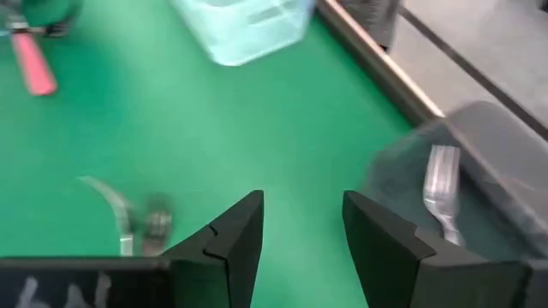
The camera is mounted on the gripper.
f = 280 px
### Do you see a fork anywhere?
yes

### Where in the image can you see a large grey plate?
This photo doesn't show any large grey plate.

